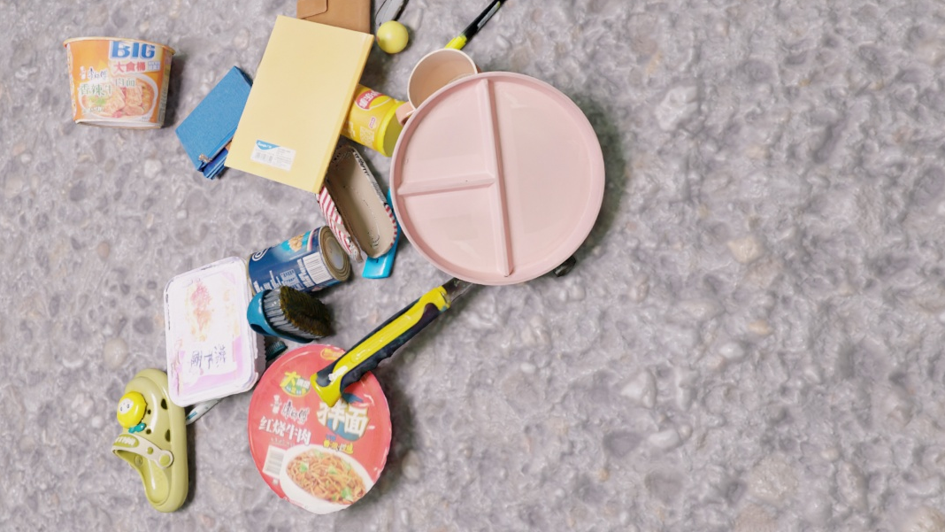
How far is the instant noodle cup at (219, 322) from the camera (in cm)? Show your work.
Opposite edges: (213, 262), (213, 399)
True span across the view: about 17.8 cm
Apparent span = 399 - 262 = 137 px
Focal length: about 810 px
Depth = focal length * true span / apparent span = 810 * 17.8 / 137 = 105.2 cm
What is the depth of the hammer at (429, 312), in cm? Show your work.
Opposite edges: (321, 399), (574, 255)
True span across the view: about 33.3 cm
Apparent span = sqrt((574 - 321)^2 + (399 - 255)^2) = 291 px
Depth = focal length * true span / apparent span = 810 * 33.3 / 291 = 92.7 cm
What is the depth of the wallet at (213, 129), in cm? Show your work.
Opposite edges: (233, 66), (198, 170)
True span across the view: about 15.2 cm
Apparent span = sqrt((233 - 198)^2 + (170 - 66)^2) = 110 px
Depth = focal length * true span / apparent span = 810 * 15.2 / 110 = 111.9 cm
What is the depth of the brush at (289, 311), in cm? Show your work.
Opposite edges: (248, 306), (331, 325)
True span across the view: about 10.4 cm
Apparent span = sqrt((331 - 248)^2 + (325 - 306)^2) = 85 px
Depth = focal length * true span / apparent span = 810 * 10.4 / 85 = 99.1 cm
